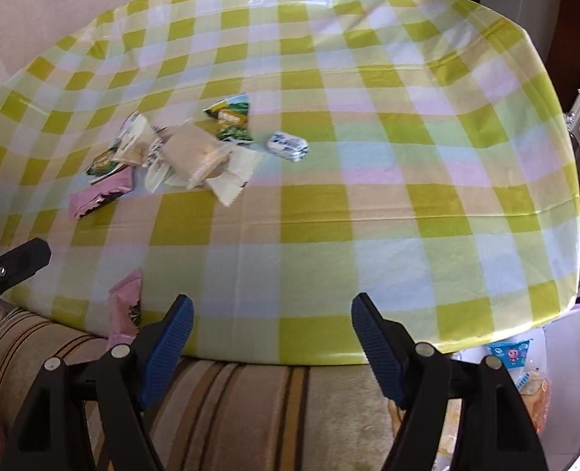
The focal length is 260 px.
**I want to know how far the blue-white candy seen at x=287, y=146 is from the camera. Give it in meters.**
0.228m

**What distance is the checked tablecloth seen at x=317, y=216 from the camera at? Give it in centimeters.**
20.7cm

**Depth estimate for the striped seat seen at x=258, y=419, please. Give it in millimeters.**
113mm

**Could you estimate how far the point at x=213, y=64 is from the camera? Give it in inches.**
14.0in

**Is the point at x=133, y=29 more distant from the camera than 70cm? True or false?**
false

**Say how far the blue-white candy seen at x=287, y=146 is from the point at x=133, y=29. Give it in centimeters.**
51.0cm

